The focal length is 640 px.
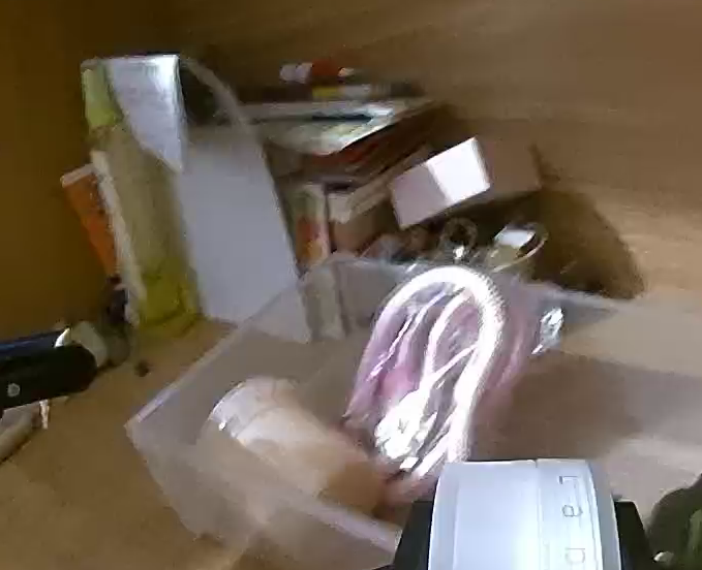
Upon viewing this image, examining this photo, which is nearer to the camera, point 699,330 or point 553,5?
point 699,330

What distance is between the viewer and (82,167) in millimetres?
512

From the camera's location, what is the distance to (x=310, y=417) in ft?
0.917

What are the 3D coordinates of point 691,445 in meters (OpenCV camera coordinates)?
(0.169, 0.080, 0.281)

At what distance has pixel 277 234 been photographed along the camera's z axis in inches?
16.36

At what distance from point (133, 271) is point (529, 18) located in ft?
1.094

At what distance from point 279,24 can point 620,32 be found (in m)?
0.276

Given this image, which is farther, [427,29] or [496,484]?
[427,29]

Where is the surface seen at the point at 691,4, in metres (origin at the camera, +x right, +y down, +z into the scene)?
(0.181, -0.169, 0.305)

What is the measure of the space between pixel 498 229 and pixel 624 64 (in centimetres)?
13.2

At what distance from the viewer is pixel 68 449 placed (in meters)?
0.403

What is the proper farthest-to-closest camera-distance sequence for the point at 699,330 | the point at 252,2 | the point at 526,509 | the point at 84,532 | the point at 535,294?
the point at 252,2
the point at 84,532
the point at 535,294
the point at 699,330
the point at 526,509

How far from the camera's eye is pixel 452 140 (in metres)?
0.451

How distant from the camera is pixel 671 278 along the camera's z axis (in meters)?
0.388

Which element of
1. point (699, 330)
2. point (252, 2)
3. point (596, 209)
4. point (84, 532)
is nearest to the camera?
point (699, 330)

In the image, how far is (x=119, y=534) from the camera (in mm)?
323

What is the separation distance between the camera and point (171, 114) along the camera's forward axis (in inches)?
13.69

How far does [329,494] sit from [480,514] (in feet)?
0.537

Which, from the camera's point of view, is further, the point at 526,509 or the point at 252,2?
the point at 252,2

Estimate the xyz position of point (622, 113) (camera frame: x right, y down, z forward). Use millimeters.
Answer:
(162, -112, 363)

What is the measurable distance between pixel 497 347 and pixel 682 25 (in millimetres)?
221

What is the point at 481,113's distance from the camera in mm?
427

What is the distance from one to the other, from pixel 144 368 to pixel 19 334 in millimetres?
139
